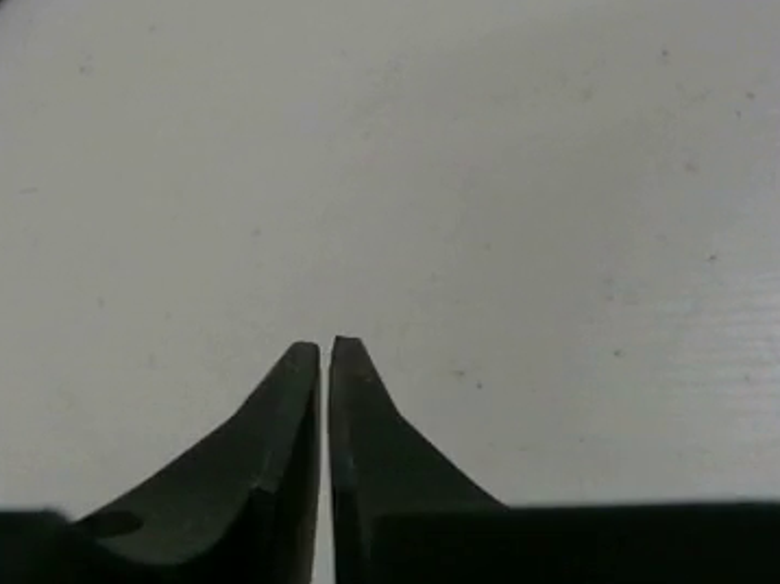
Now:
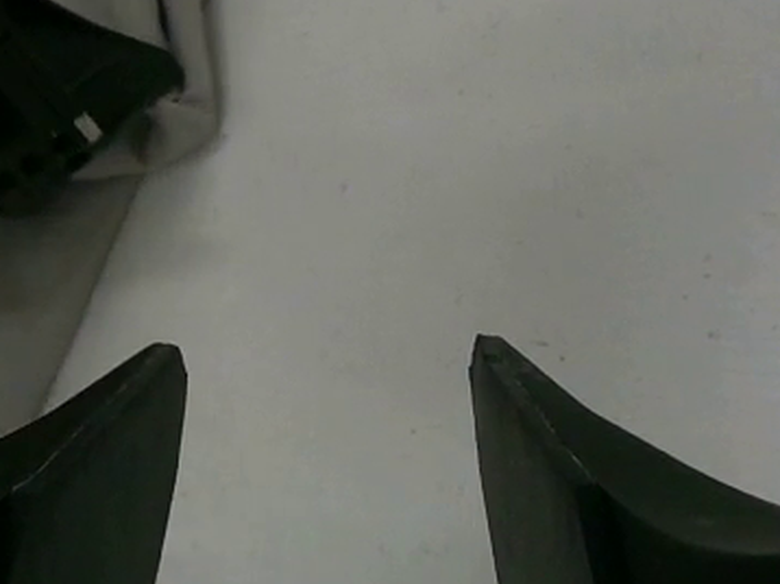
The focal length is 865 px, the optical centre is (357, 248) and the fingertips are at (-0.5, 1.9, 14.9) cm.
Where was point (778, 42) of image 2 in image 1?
[657, 77]
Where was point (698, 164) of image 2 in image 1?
[591, 193]
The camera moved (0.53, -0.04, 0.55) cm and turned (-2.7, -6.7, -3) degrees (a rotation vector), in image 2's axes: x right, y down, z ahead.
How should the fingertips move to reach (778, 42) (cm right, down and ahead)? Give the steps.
In image 1: (657, 77)
Lens distortion: small, but there's too little parallax to triangulate reliably
Depth by eye ≈ 24.8 cm
Right of the camera ≈ 12.2 cm
Down from the camera ≈ -6.0 cm
Offset = (right, down, depth) - fingertips = (12.2, -6.0, 24.8) - (-0.5, 1.9, 14.9) = (12.7, -7.9, 9.9) cm
Would the fingertips close on that exact spot? no
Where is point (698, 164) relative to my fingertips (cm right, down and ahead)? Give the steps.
In image 1: (591, 193)
Lens distortion: small, but there's too little parallax to triangulate reliably
Depth by eye ≈ 25.3 cm
Right of the camera = (x - centre x) * depth / focal length = (698 - 357) * 25.3 / 865 = 10.0 cm
Down from the camera = (y - centre y) * depth / focal length = (164 - 248) * 25.3 / 865 = -2.5 cm
Offset = (right, down, depth) - fingertips = (10.0, -2.5, 25.3) - (-0.5, 1.9, 14.9) = (10.5, -4.4, 10.4) cm
Would the fingertips close on that exact spot? no
